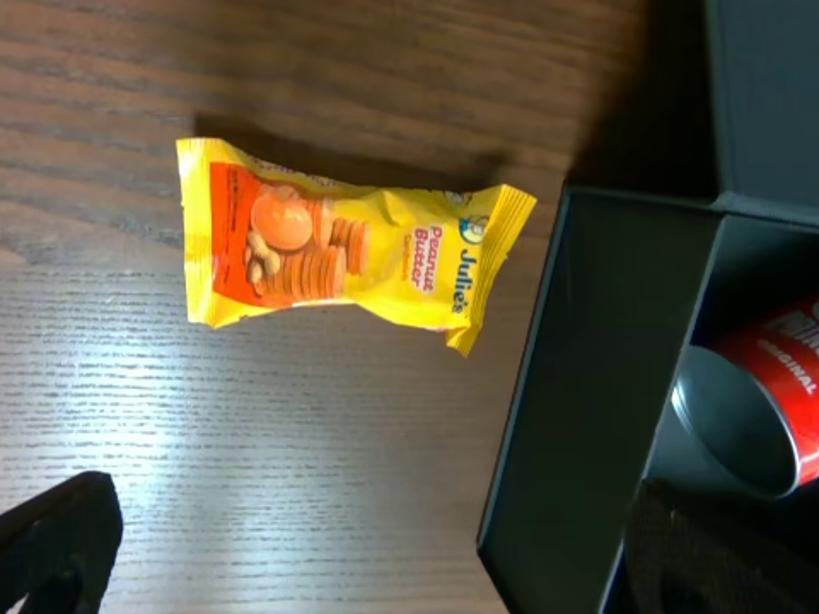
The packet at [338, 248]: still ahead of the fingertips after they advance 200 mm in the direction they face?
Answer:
no
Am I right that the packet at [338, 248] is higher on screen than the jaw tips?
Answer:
yes
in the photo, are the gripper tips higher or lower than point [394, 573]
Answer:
higher
